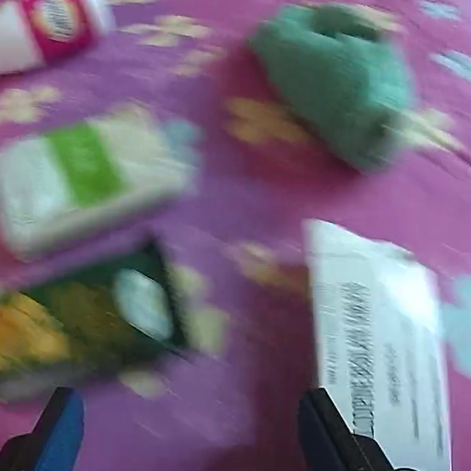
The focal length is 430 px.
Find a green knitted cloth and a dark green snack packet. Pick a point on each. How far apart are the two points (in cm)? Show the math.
Green knitted cloth: at (337, 83), depth ≈ 15.8 cm
Dark green snack packet: at (77, 328), depth ≈ 14.6 cm
Offset in the image plane ≈ 14.0 cm
Depth offset = 15.8 - 14.6 = 1.2 cm
Straight-line distance = √(offset in the image plane² + depth offset²) = √(14.0² + 1.2²) = 14.1 cm
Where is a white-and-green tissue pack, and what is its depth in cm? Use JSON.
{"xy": [86, 175], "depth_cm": 17.0}
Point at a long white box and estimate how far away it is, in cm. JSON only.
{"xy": [382, 366], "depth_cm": 12.5}
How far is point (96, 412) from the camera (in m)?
0.144
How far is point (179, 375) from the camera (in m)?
0.148
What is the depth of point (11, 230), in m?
0.161
